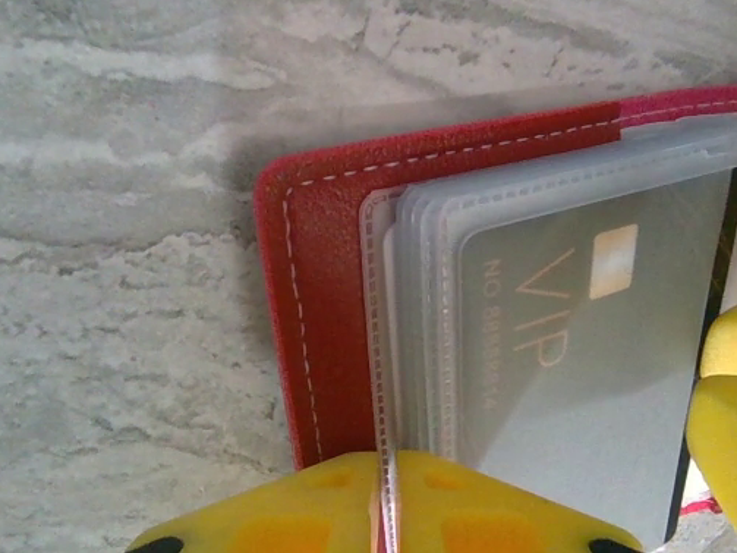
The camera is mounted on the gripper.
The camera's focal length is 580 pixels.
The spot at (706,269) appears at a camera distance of 3.8 in.
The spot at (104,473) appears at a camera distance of 3.2 in.
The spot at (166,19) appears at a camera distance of 2.5 in.
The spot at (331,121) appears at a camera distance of 3.0 in.
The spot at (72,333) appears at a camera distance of 2.9 in.
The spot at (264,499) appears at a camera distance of 2.9 in.
